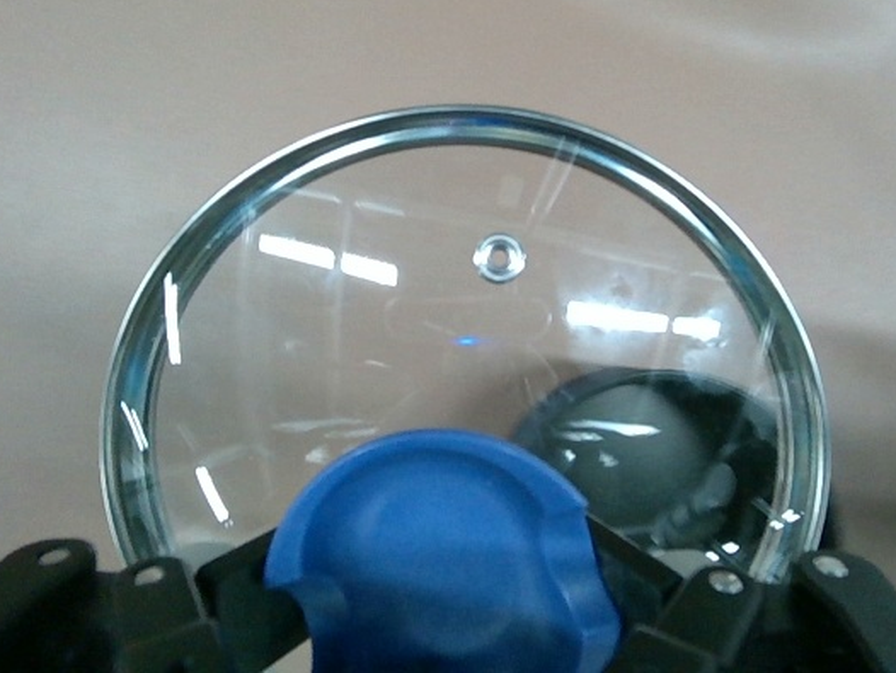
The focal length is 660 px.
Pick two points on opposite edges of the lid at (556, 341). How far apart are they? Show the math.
Actual size ≈ 16.8 cm
Endpoints: (122, 329), (808, 348)
Size in pixels = √((808 - 122)² + (348 - 329)²) = 686 px
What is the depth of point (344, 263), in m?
0.30
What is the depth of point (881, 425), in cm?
39.7
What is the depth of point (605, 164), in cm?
16.3
